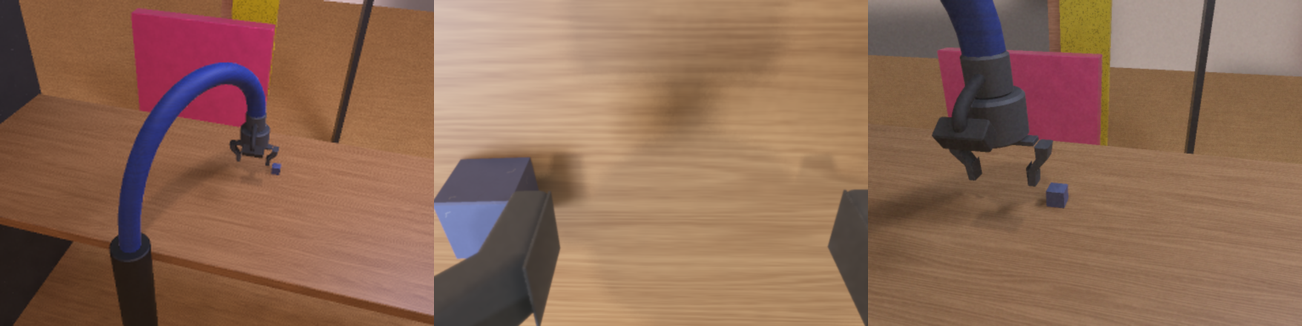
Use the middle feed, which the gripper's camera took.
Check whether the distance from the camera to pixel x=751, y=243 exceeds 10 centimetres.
yes
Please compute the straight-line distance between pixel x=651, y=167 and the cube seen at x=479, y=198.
roughly 5.4 centimetres
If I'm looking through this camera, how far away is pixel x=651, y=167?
roughly 14.8 centimetres
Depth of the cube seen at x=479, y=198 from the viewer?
roughly 13.0 centimetres
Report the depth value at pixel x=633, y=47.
roughly 12.4 centimetres
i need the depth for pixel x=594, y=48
roughly 12.5 centimetres
